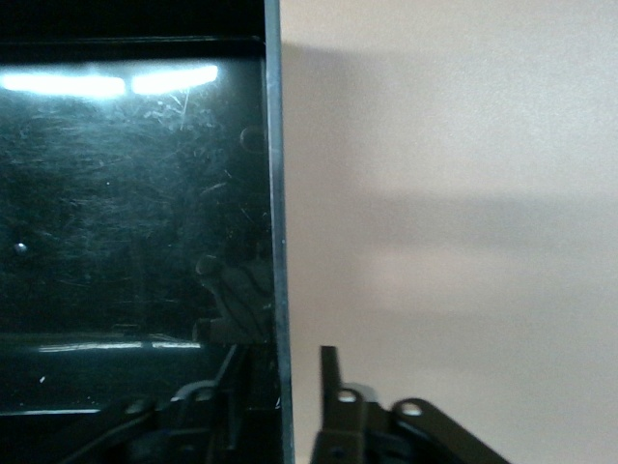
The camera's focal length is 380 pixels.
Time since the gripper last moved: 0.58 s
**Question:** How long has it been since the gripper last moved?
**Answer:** It has been 0.58 s since the gripper last moved.

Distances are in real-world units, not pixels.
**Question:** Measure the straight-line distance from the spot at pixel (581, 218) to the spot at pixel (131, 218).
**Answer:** Straight line: 10 in.

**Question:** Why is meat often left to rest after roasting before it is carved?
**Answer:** Resting helps the meat hold on to its juices when it is cut.

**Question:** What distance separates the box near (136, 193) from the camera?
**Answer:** 8 in, roughly.

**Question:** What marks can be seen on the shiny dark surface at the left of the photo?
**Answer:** It is covered in many fine, light scratches.

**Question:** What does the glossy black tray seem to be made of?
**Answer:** Hard plastic

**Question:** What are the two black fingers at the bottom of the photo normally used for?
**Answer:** They are normally used for gripping and picking up objects.

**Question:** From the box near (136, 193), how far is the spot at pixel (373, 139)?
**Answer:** Estimated: 5 in.

